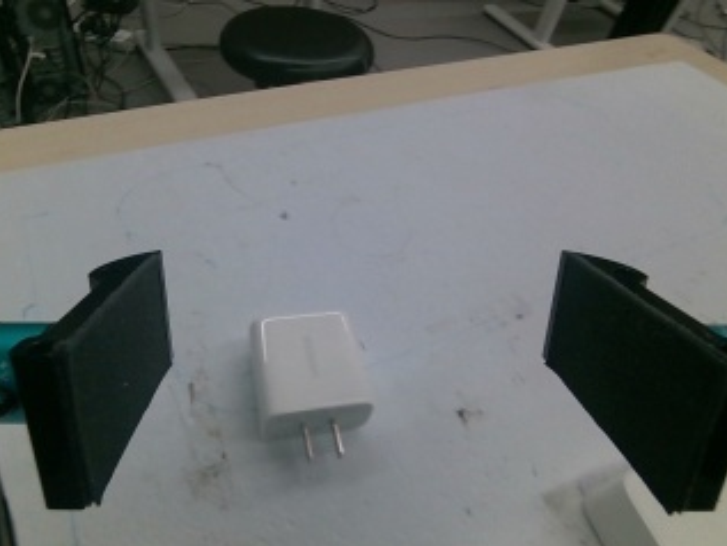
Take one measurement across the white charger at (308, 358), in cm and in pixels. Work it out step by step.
Actual span ≈ 5.0 cm
Endpoints: (304, 316), (317, 430)
Span in pixels = √((317 − 304)² + (430 − 316)²) = 115 px
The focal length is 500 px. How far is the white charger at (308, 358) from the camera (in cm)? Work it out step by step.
Distance from the camera = focal length × actual span ÷ span in pixels = 500 × 5.0 ÷ 115 = 21.7 cm
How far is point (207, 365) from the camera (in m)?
0.24
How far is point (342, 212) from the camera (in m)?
0.32
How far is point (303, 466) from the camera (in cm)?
21.2
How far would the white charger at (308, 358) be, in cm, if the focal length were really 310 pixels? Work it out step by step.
Distance from the camera = focal length × actual span ÷ span in pixels = 310 × 5.0 ÷ 115 = 13.5 cm
